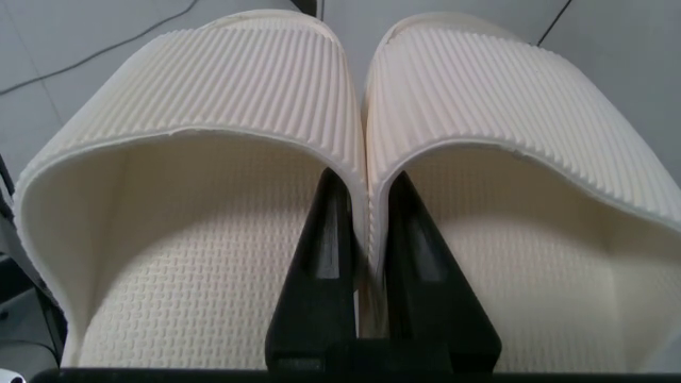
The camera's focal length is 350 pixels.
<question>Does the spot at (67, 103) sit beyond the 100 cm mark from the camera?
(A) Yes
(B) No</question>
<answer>B</answer>
